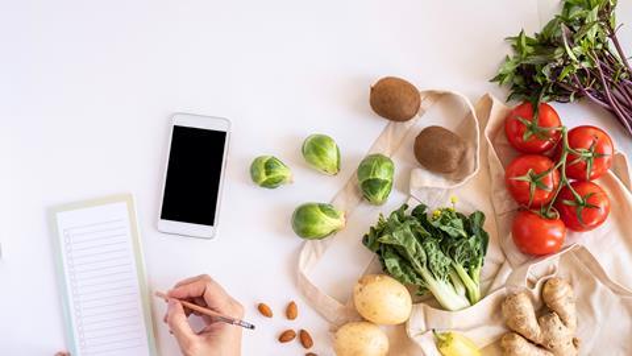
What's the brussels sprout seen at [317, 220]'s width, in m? approximately 0.040 m
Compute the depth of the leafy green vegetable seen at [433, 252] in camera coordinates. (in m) approximately 0.991 m
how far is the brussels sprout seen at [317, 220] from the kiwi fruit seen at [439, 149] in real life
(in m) approximately 0.157 m
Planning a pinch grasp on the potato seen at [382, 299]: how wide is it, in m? approximately 0.052 m
